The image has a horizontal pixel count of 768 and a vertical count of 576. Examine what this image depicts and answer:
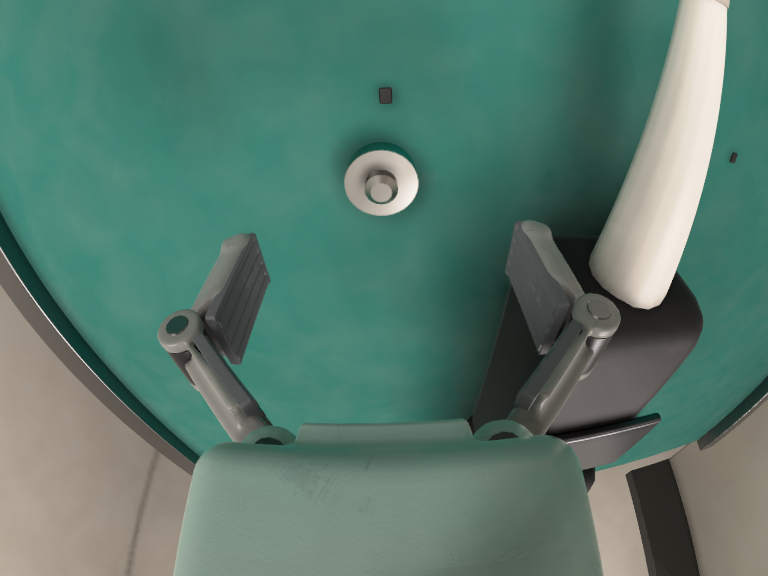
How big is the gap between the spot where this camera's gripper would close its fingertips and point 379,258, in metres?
0.082

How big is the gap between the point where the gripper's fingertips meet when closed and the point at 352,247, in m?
0.079

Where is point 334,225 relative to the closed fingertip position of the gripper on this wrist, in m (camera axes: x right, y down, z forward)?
(-0.029, -0.021, 0.065)

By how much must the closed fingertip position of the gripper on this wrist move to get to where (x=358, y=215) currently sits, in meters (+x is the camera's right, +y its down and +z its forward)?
(-0.015, -0.026, 0.061)

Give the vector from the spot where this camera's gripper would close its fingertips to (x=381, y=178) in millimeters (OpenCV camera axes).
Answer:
(-2, -36, 25)

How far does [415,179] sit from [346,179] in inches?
1.32

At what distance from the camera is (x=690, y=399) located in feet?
1.303

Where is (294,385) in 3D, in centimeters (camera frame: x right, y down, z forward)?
(-8.3, 9.0, 31.7)

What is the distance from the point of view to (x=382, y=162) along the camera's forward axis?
0.163m

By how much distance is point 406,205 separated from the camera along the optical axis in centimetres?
17.9

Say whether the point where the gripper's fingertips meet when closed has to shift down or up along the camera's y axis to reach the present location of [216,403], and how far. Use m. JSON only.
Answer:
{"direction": "down", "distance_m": 0.045}

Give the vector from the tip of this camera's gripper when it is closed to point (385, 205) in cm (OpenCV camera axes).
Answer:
(0.0, -2.7, 4.3)

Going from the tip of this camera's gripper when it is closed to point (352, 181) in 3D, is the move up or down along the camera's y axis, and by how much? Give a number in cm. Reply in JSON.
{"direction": "up", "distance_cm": 3.7}

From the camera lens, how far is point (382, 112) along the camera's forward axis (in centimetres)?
15.7

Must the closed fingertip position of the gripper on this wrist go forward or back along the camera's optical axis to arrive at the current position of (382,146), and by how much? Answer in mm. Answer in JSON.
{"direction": "forward", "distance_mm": 27}

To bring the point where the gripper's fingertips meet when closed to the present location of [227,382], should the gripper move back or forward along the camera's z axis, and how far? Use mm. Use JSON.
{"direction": "back", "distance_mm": 55}

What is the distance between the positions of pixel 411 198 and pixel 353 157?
35 mm

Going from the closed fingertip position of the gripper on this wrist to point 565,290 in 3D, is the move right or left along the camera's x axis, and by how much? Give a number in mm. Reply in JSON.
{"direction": "right", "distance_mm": 54}

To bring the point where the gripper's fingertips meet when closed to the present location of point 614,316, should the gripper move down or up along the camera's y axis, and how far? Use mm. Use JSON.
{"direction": "down", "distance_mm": 23}

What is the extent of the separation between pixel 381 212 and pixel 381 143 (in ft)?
0.116
